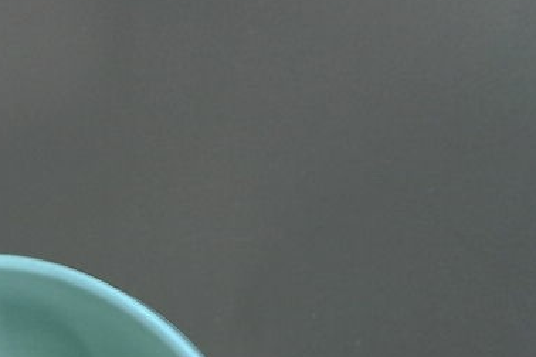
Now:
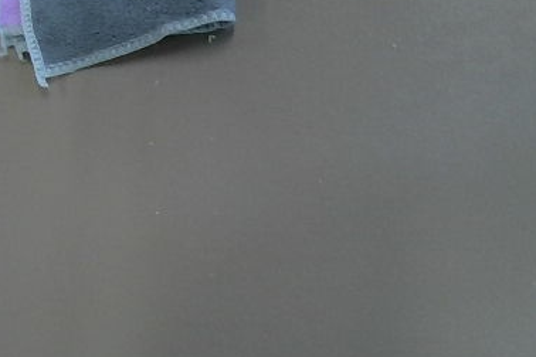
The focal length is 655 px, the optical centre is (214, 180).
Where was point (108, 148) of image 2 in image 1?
out of view
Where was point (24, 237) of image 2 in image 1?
out of view
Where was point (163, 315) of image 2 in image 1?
out of view
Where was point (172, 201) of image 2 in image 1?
out of view
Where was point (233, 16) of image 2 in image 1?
out of view
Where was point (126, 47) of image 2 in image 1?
out of view
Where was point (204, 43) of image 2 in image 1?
out of view
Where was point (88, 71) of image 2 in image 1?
out of view
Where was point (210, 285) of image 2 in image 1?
out of view
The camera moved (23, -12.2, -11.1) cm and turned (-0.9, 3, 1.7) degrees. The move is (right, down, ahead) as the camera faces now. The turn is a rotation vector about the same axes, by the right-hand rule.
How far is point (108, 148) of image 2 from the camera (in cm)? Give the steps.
Same point in image 1: out of view, so can't triangulate
Depth by eye ≈ 33.4 cm
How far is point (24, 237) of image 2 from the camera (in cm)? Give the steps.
Same point in image 1: out of view, so can't triangulate
Depth by eye ≈ 33.9 cm
